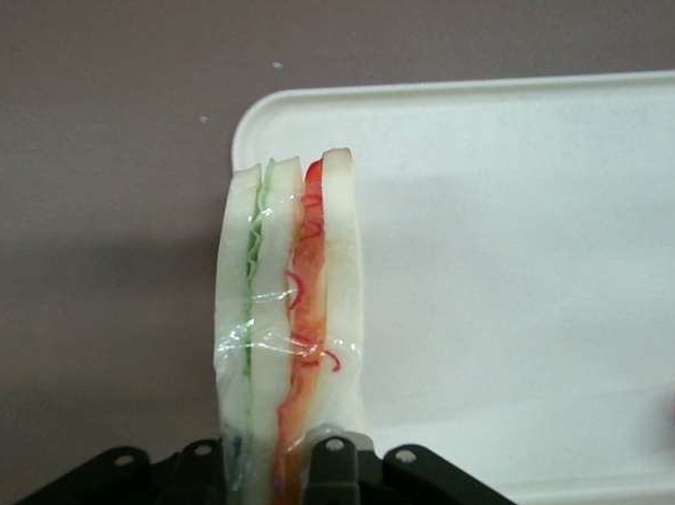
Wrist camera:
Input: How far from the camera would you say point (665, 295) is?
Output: 26.3cm, roughly.
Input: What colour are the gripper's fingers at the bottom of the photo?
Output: The gripper's fingers are black.
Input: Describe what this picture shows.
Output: A gripper is at a sandwich in clear wrapping with green and red-orange fillings, over the edge of a white tray.
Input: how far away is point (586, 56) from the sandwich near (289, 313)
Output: ~23.6cm
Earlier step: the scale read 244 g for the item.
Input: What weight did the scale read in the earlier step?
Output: The scale read 244 g.
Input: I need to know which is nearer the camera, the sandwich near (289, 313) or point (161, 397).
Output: Should be the sandwich near (289, 313).
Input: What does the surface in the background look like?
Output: It is a plain, greyish-brown surface with a couple of small pale specks.
